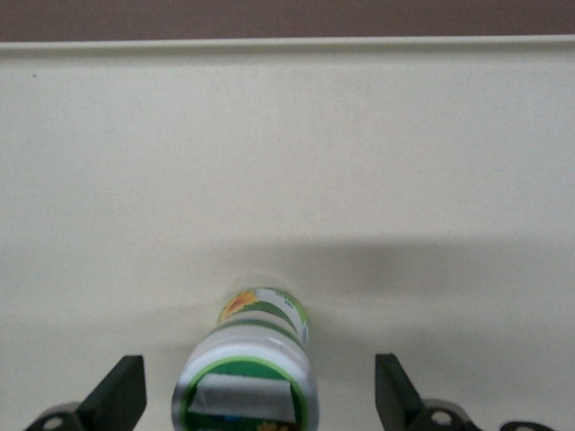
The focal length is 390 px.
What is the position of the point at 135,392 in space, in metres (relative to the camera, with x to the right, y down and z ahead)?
(-0.051, 0.060, 0.129)

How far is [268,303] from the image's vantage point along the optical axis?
0.634 feet

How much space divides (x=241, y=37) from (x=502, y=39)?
139 millimetres

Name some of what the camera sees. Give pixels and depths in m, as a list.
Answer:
- cream tray [282,162]: 0.217 m
- green gum [246,407]: 0.129 m

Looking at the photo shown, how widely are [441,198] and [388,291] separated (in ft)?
0.195

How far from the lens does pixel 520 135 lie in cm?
21.4

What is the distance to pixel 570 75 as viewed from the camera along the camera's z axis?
0.690 feet

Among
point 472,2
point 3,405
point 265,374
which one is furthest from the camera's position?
point 3,405

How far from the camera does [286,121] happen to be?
0.216 m

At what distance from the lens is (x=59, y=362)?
228 mm

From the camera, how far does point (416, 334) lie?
8.80 inches

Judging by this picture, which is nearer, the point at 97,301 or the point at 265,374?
the point at 265,374

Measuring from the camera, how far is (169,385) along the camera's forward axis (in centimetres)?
22.8

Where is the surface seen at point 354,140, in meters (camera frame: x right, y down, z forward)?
(0.037, -0.041, 0.216)

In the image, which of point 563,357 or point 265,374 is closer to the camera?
point 265,374

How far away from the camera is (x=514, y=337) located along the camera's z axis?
222mm

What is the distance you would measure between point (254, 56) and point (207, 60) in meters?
0.026

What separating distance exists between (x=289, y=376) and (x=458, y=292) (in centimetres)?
13.4
